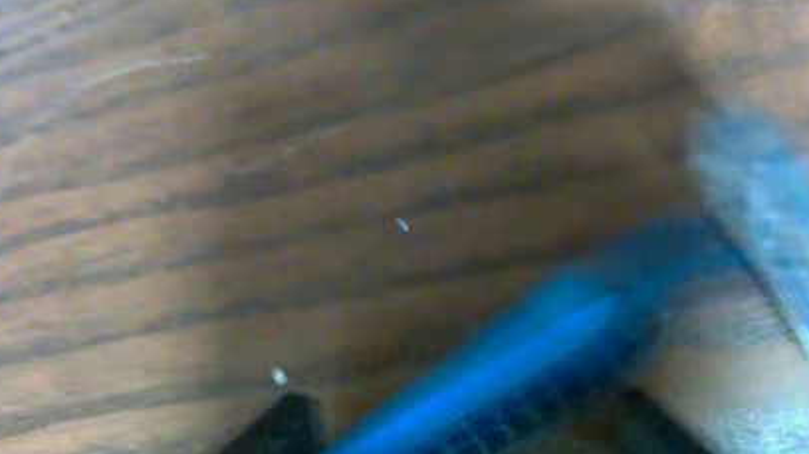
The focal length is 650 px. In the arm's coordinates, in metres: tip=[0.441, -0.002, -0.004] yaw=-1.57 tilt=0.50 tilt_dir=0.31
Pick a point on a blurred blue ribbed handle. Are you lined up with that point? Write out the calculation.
Blurred blue ribbed handle: at (506, 373)
Where the gripper would land: (444, 424)
Error right in the picture ≈ 0.010 m
Error up in the picture ≈ 0.011 m
Picture right, in the arm's axes = (cos(yaw), sin(yaw)) = (cos(-1.57), sin(-1.57)) = (0.001, -1.000)
Picture up, in the arm's axes = (-sin(yaw), cos(yaw)) = (1.000, 0.001)
Move = error right × picture right + error up × picture up = 0.010 × (0.001, -1.000) + 0.011 × (1.000, 0.001) = (0.011, -0.010) m
Goal = tip + move = (0.441, -0.002) + (0.011, -0.010) = (0.452, -0.012) m
Length of the move = √(0.011² + (-0.010)²) = 0.015 m
Lined up (within 0.02 m)? 0.015 < 0.02, so yes
